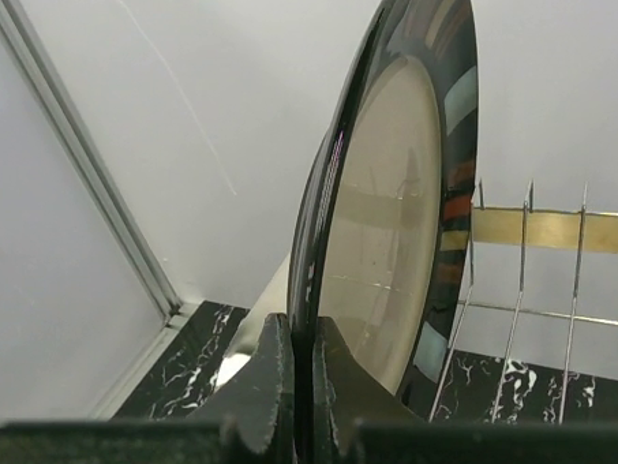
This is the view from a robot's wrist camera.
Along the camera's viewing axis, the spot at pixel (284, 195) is 25.9 in out.
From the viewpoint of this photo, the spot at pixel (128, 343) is 34.3 in away.
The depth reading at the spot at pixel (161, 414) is 28.7 in.
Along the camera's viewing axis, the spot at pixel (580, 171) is 18.7 in out.
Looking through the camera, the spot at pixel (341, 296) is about 7.0 in away.
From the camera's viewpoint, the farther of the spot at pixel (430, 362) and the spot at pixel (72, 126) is the spot at pixel (72, 126).
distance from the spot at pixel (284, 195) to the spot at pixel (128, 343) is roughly 16.1 in
